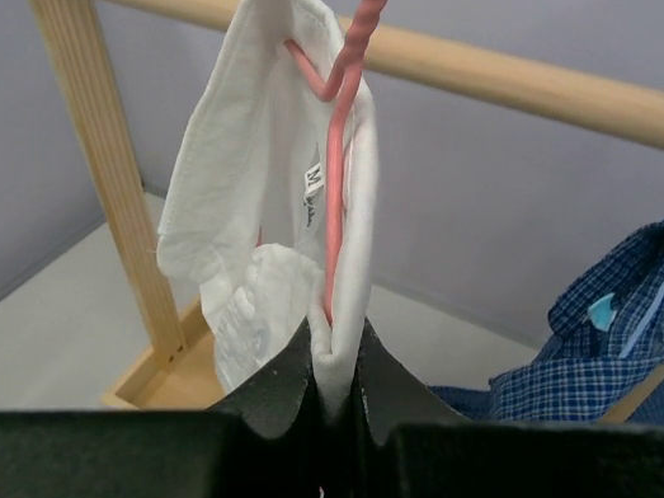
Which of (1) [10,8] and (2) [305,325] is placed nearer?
(2) [305,325]

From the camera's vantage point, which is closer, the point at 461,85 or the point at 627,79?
the point at 461,85

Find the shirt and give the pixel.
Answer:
(241, 192)

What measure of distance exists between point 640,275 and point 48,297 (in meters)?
0.879

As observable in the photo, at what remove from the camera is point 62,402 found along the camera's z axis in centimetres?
72.8

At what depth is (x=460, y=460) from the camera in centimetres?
3.2

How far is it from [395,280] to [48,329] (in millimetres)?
594

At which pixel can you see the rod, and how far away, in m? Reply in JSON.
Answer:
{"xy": [552, 79], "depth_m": 0.253}

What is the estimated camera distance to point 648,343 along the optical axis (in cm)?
27.8

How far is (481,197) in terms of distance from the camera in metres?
0.728

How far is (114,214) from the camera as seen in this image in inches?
21.30

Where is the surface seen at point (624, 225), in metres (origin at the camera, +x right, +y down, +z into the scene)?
(0.390, -0.031, 0.647)

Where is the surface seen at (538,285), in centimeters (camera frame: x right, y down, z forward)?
(32.8, 5.8, 77.6)

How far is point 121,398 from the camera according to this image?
0.700m

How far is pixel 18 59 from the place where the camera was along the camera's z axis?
806mm

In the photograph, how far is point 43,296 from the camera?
86.6cm

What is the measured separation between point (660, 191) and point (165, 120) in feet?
2.738

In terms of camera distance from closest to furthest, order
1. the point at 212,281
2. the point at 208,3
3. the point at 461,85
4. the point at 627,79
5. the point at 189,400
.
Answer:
the point at 212,281
the point at 461,85
the point at 208,3
the point at 627,79
the point at 189,400

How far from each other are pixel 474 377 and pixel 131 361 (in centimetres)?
53.7
